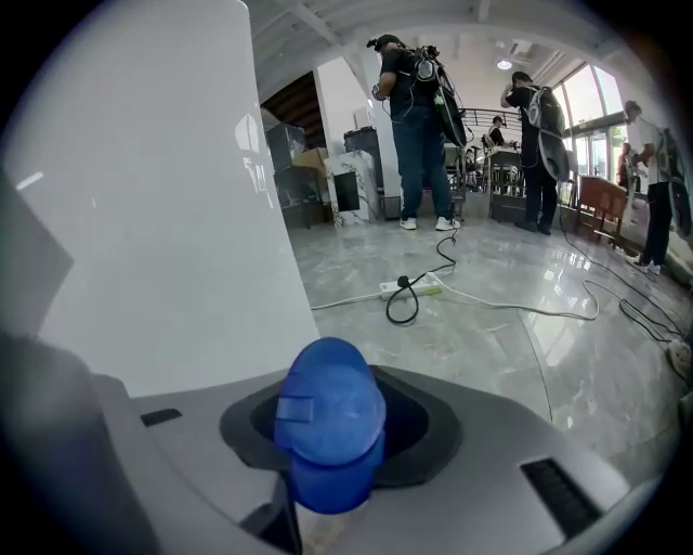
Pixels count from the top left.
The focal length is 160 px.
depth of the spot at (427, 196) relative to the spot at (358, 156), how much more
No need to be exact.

33cm, approximately.

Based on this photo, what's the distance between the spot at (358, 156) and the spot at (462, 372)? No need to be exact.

Just about 192cm.

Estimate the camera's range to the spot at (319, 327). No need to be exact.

It's about 42cm away.

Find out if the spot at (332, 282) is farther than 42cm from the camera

yes

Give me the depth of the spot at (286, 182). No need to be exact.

213cm.

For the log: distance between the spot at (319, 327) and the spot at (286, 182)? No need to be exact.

Estimated: 247cm.

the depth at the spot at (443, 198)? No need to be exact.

It's about 109cm away.

